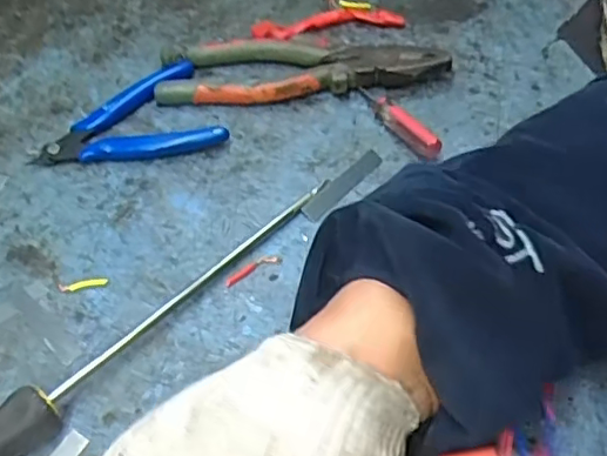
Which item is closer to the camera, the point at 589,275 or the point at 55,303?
the point at 589,275

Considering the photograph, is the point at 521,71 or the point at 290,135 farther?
the point at 521,71

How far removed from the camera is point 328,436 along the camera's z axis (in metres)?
0.226

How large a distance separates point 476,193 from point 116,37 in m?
0.335

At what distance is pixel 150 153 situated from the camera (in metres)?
0.420

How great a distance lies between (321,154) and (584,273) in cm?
19.8

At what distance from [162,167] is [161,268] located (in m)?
0.076

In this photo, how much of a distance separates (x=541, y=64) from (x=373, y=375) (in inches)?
12.83

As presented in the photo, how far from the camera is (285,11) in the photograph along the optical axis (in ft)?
1.723

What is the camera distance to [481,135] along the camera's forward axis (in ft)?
1.452

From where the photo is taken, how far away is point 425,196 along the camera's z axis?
275 mm

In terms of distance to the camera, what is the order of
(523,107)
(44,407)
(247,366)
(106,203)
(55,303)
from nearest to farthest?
1. (247,366)
2. (44,407)
3. (55,303)
4. (106,203)
5. (523,107)

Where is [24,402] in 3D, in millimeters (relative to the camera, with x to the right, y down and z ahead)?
(-126, 78, 301)

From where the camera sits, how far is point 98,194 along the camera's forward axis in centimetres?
41.0

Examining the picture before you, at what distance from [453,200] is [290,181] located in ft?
0.514

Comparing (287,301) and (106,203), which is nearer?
(287,301)

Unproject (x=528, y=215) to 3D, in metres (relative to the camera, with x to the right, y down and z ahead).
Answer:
(0.089, -0.005, 0.271)

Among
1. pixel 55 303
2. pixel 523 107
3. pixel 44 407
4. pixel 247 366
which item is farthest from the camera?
pixel 523 107

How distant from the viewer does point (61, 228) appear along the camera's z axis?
0.395m

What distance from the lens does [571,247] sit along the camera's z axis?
0.269 meters

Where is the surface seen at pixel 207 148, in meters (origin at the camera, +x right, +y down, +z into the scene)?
(-0.061, -0.050, 0.427)

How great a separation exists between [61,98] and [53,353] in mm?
197

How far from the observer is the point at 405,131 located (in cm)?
42.5
